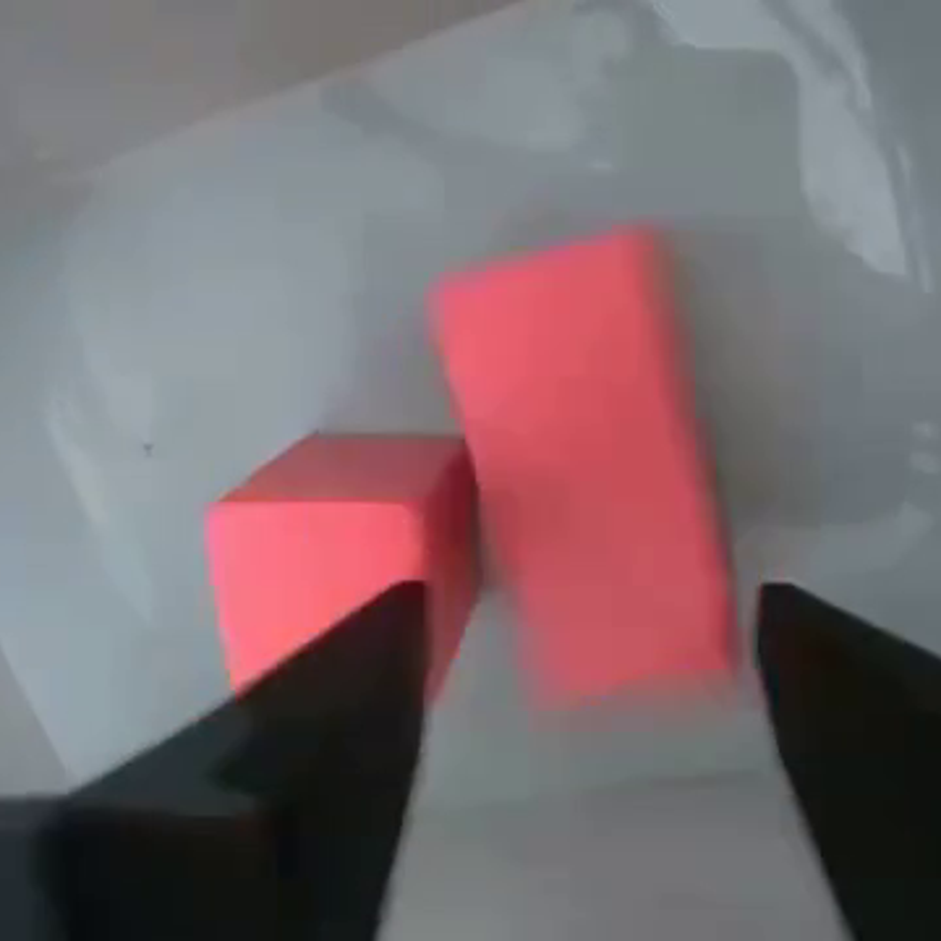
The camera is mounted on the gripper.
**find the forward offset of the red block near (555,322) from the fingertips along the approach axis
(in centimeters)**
0.5

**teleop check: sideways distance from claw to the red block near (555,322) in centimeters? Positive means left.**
0.7

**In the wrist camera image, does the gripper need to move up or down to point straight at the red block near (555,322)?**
up

